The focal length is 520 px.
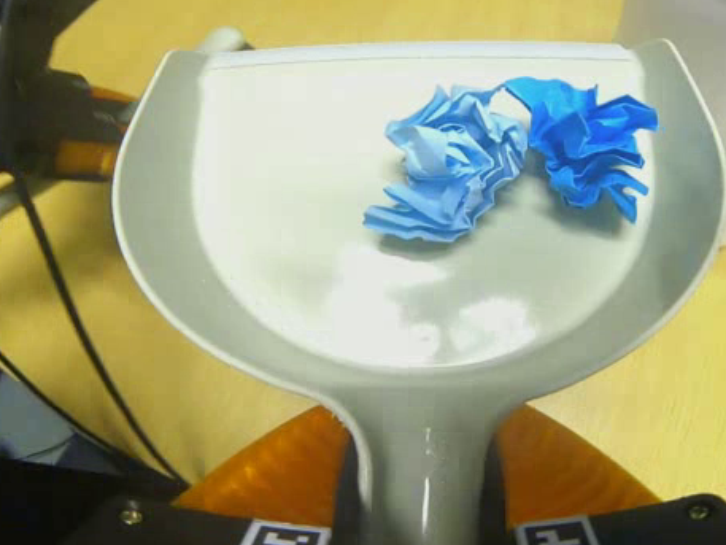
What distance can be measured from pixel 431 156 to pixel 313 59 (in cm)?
6.6

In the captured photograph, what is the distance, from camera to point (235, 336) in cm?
14.1

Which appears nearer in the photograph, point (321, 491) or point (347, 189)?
point (321, 491)

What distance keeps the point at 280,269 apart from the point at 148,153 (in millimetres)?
60

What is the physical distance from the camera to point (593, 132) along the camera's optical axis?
5.53 inches

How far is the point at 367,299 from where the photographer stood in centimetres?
15.7

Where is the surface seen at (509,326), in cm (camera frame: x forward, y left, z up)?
(14.9, -4.3, -1.8)

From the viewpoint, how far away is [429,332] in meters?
0.15

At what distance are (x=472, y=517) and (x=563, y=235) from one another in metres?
0.10

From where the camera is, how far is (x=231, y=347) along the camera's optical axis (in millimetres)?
133

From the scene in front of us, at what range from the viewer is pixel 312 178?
17.0 centimetres

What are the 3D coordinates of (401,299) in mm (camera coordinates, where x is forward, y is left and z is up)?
(156, -11, -9)

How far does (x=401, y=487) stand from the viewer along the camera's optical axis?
103 mm

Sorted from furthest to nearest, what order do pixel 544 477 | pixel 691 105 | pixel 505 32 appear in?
pixel 505 32 > pixel 691 105 > pixel 544 477

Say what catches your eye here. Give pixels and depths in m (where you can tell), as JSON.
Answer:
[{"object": "cable", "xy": [67, 299]}, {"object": "grey dustpan", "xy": [305, 228], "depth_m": 0.166}]

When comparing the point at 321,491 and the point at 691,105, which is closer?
the point at 321,491

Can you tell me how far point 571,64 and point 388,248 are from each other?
100 mm

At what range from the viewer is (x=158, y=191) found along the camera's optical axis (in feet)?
0.51
